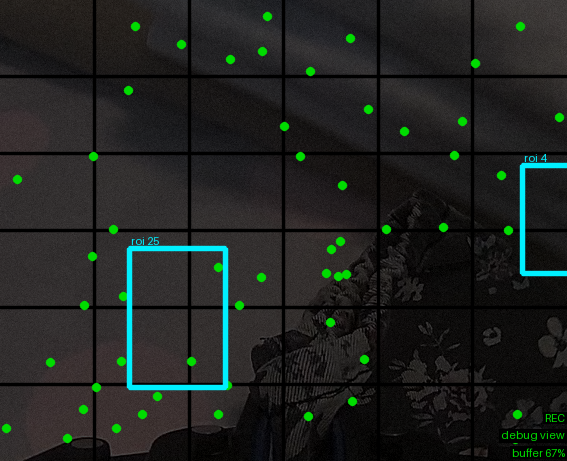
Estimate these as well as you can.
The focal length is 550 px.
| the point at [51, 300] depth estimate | 0.22 m. |
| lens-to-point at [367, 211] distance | 0.27 m. |
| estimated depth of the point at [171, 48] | 0.26 m. |
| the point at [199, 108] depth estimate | 0.28 m. |
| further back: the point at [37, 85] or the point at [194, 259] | The point at [37, 85]. |
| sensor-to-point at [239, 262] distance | 0.24 m. |
